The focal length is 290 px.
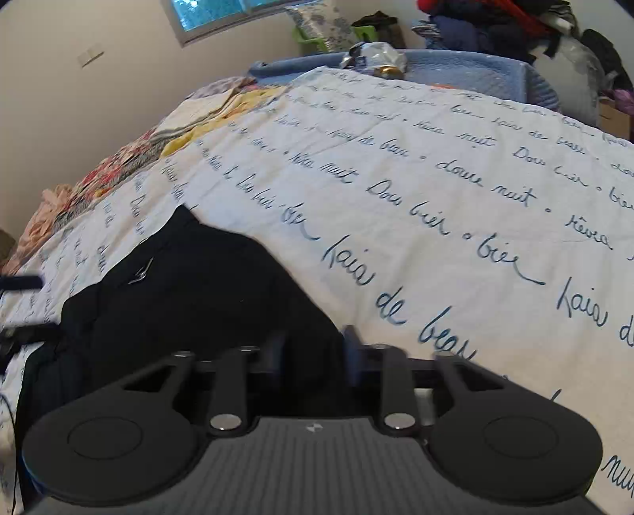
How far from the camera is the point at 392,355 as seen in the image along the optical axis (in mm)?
86

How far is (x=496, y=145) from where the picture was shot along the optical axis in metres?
0.170

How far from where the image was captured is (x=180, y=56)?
4.740 feet

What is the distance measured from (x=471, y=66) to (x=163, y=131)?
81.9 cm

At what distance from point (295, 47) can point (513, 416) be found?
2401 millimetres

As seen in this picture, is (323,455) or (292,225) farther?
(292,225)

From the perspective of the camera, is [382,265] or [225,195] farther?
[225,195]

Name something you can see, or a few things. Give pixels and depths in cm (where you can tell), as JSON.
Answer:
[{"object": "pants", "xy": [190, 301]}, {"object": "bedspread", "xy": [455, 205], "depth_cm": 14.4}]

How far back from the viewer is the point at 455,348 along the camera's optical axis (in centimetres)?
9.7

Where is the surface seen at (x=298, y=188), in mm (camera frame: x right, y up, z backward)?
(-12, 54, -202)

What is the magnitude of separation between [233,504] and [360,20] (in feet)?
8.260

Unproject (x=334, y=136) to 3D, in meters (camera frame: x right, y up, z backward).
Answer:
(0.017, 0.115, -0.245)

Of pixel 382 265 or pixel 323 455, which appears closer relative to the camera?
pixel 323 455

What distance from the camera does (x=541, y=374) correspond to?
77 mm

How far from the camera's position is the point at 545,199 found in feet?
0.410

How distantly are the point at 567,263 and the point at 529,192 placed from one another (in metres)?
0.054

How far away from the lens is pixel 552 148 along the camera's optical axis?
150mm

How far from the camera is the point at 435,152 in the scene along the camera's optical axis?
0.184 meters
